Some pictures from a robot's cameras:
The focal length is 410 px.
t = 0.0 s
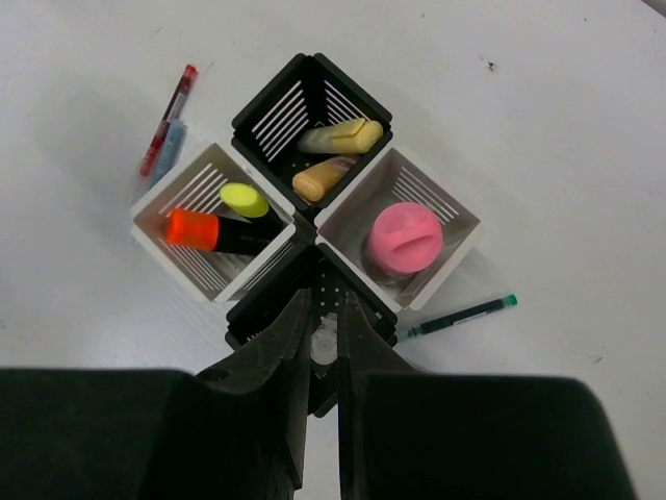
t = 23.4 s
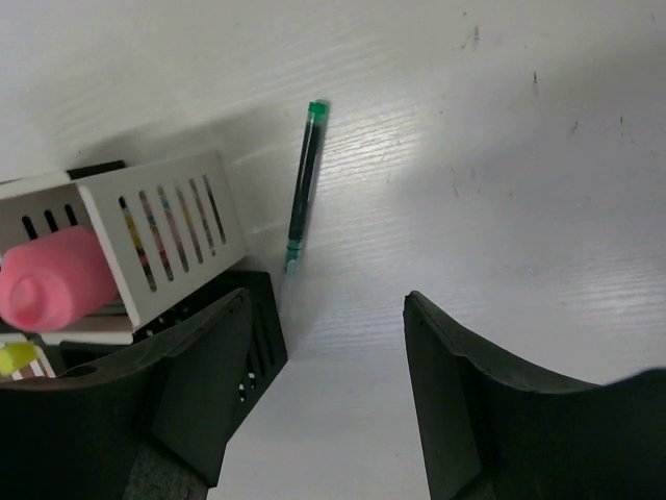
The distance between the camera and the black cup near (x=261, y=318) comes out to 27.7 cm.
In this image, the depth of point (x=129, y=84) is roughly 27.3 cm.
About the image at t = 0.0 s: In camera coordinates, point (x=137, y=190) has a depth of 36.9 cm.
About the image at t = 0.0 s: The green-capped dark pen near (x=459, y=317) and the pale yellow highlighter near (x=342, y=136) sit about 18.2 cm from each other.
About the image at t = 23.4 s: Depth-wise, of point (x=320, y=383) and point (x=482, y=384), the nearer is point (x=482, y=384).
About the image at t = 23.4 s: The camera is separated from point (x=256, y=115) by 25.1 cm.
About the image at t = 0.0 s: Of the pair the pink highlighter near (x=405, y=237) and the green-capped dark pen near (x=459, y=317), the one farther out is the green-capped dark pen.
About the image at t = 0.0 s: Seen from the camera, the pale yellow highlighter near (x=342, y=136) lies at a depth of 28.3 cm.
